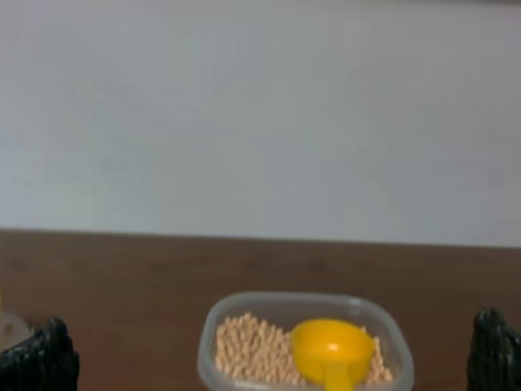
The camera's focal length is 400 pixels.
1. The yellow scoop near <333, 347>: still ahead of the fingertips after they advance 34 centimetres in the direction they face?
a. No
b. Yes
a
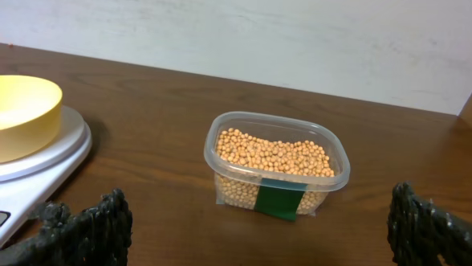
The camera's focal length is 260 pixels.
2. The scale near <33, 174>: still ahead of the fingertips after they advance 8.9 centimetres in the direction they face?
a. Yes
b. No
a
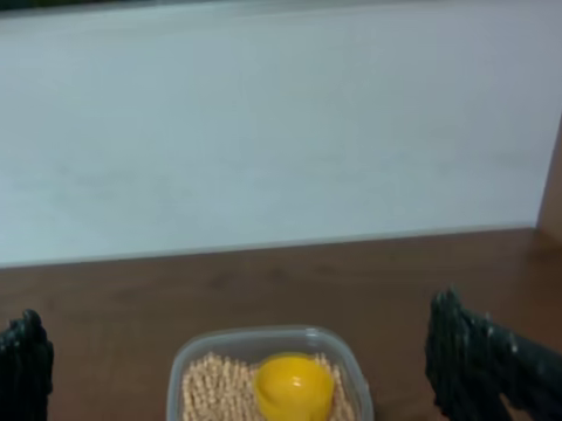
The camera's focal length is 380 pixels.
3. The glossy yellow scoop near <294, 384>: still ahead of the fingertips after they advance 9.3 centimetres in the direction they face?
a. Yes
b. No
a
